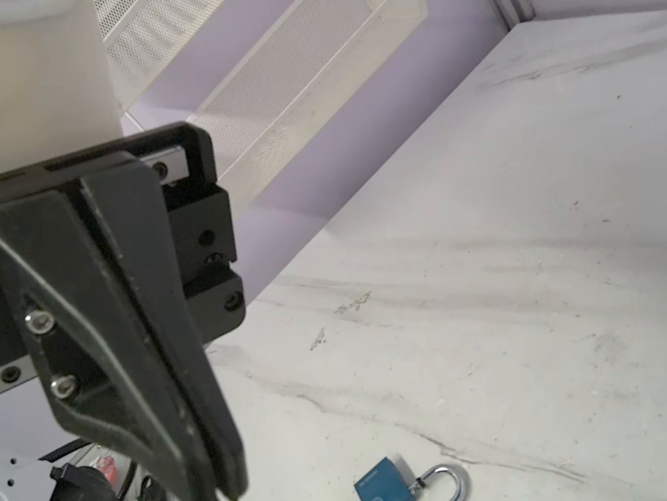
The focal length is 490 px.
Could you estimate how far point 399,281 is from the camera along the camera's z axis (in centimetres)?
54.5

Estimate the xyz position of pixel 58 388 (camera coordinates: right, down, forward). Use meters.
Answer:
(-0.075, 0.035, 0.122)

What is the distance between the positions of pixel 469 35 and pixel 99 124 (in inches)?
28.43

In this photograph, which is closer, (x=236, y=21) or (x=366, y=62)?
(x=366, y=62)

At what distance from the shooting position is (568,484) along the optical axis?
0.33m

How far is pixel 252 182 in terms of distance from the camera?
56.2 centimetres

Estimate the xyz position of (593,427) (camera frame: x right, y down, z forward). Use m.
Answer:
(0.159, 0.106, 0.345)

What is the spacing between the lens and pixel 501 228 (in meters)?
0.51

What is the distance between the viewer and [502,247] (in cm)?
49.1

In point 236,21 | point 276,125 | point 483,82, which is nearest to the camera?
point 276,125

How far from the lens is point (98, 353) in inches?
3.67

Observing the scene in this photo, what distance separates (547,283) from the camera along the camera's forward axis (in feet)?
1.44

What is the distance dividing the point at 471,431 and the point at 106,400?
1.062 feet

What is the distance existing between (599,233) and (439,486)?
0.745 ft

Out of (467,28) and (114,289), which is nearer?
(114,289)

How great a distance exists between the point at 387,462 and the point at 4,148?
13.78 inches

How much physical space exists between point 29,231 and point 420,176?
575 mm

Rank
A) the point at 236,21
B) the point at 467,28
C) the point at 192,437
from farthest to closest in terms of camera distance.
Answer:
the point at 467,28
the point at 236,21
the point at 192,437

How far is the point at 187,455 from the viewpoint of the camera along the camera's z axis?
82 millimetres

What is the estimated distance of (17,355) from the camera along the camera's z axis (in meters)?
0.13

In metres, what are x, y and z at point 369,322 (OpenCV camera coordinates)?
(0.033, 0.071, 0.533)

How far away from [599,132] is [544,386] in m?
0.25

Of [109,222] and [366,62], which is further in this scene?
[366,62]
